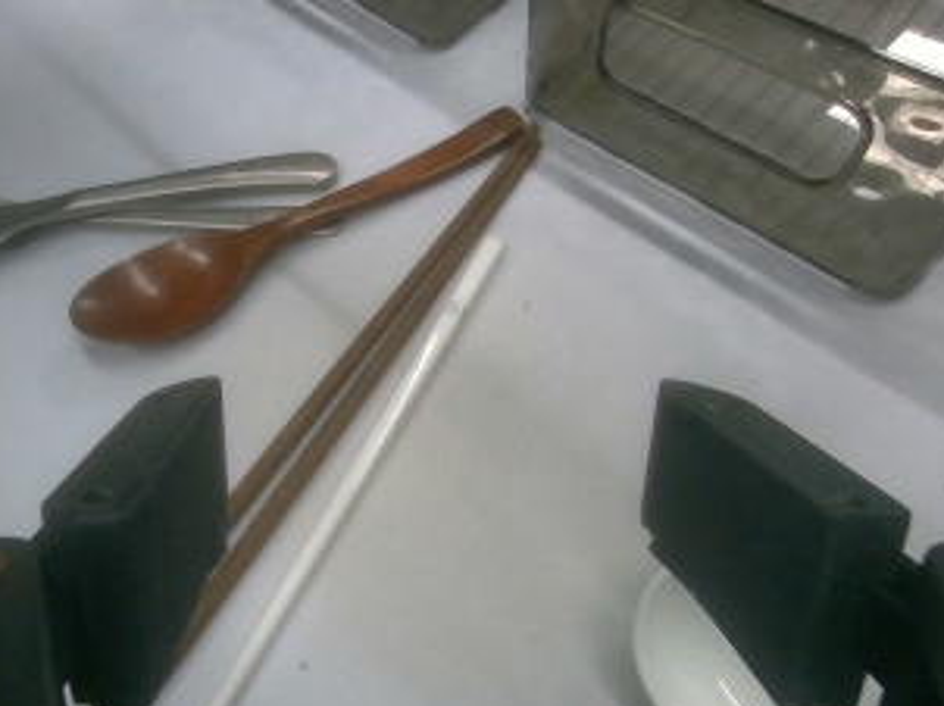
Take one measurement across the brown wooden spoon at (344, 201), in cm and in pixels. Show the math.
Actual size ≈ 18.0 cm
Edge pixels: (84, 332), (518, 115)
Size in pixels = √((518 − 84)² + (332 − 115)²) = 485 px
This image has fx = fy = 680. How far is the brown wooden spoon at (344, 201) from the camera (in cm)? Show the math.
Distance from the camera = focal length × actual size ÷ size in pixels = 680 × 18.0 ÷ 485 = 25.2 cm
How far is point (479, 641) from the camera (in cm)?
19.0
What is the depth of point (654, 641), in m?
0.18
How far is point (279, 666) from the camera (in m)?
0.20
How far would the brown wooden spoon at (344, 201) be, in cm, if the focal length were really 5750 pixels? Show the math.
Distance from the camera = focal length × actual size ÷ size in pixels = 5750 × 18.0 ÷ 485 = 213.4 cm
